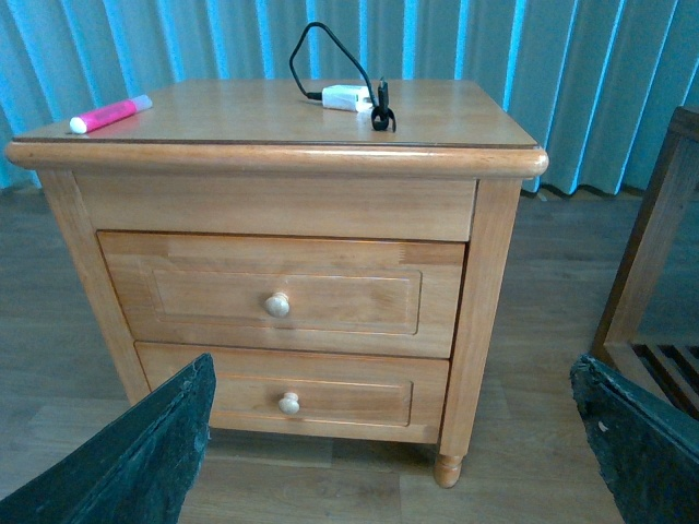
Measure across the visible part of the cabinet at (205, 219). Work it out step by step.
Real size ≈ 45.7 cm
Opposite edges: (39, 177), (498, 295)
Size in pixels = √((498 - 39)² + (295 - 177)²) = 474 px
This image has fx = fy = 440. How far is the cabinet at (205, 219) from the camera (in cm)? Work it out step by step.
Depth = focal length · real size / size in pixels = 440 · 45.7 / 474 = 42.4 cm
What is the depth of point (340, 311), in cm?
46.2
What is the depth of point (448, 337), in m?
0.47
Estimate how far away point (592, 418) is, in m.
0.09
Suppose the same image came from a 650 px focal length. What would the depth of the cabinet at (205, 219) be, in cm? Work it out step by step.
Depth = focal length · real size / size in pixels = 650 · 45.7 / 474 = 62.7 cm
